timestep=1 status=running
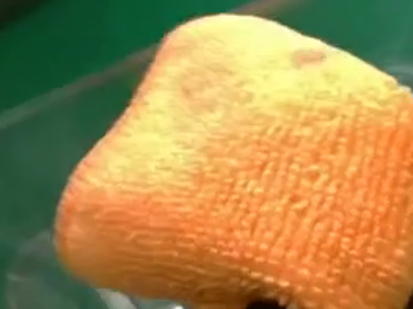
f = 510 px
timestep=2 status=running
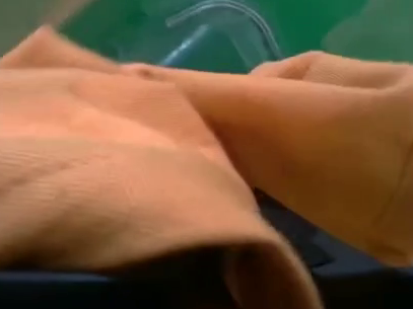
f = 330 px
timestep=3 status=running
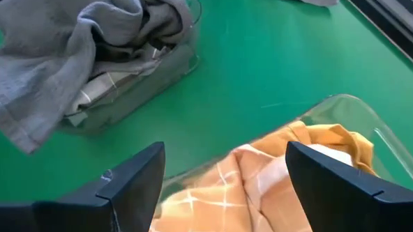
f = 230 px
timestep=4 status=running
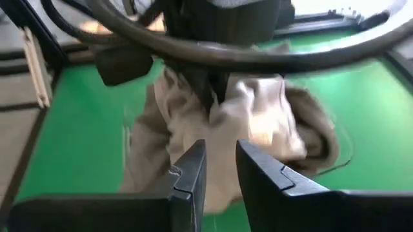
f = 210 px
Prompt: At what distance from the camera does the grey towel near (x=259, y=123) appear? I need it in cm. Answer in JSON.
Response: {"result_cm": 19.2}

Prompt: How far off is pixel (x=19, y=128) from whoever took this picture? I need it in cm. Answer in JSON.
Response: {"result_cm": 40.9}

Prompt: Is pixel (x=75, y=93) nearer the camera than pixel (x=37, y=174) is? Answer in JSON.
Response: {"result": false}

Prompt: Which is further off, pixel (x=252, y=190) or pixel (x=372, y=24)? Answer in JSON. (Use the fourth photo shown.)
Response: {"result": "pixel (x=372, y=24)"}

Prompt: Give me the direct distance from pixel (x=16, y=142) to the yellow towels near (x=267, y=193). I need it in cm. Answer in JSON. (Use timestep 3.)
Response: {"result_cm": 25.4}

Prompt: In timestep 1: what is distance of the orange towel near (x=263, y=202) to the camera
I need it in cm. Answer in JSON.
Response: {"result_cm": 8.3}

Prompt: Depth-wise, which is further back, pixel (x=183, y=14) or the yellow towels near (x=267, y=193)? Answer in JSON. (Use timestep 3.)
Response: {"result": "pixel (x=183, y=14)"}

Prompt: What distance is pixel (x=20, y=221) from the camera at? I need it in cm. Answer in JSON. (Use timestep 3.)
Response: {"result_cm": 3.4}

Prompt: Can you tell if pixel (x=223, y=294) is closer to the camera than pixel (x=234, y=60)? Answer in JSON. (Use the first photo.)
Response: {"result": true}

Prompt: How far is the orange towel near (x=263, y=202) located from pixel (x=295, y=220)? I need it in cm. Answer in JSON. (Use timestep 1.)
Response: {"result_cm": 0.6}

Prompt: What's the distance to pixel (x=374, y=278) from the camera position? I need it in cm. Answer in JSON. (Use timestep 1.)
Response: {"result_cm": 7.2}

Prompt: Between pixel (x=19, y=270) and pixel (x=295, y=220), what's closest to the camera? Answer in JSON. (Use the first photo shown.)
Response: {"result": "pixel (x=295, y=220)"}

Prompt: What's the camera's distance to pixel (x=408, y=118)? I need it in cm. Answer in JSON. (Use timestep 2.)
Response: {"result_cm": 9.7}

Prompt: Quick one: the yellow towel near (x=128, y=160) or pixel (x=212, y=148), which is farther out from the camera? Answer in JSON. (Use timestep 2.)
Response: {"result": "pixel (x=212, y=148)"}

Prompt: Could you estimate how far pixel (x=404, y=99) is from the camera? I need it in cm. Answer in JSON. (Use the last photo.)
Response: {"result_cm": 40.4}

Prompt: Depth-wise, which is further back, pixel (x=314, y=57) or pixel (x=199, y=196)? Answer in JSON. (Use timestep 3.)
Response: {"result": "pixel (x=314, y=57)"}

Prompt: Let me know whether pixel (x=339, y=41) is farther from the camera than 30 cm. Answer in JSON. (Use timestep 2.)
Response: {"result": false}

